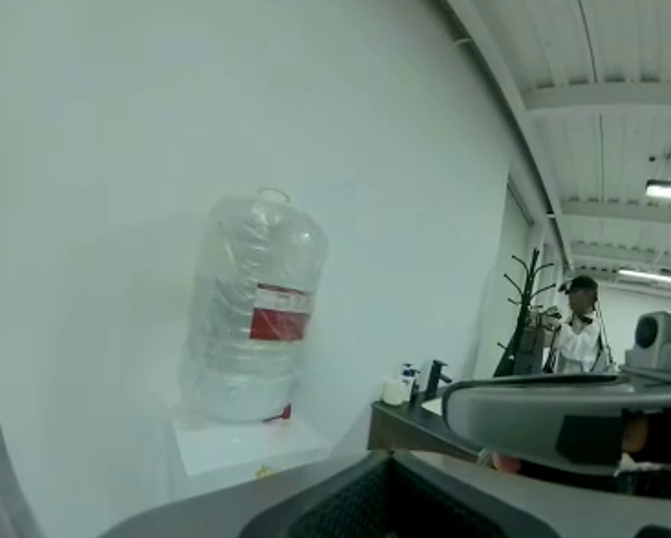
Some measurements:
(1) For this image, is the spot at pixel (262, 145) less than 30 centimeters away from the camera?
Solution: no
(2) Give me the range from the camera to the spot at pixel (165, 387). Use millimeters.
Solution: Somewhere near 574 millimeters.
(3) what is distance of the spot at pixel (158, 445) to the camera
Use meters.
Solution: Close to 0.544 meters.
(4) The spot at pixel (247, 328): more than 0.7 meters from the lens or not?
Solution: no
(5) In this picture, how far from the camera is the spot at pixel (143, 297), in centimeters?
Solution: Maybe 55.9 centimeters.
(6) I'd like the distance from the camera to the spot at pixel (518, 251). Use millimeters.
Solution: Roughly 2674 millimeters.
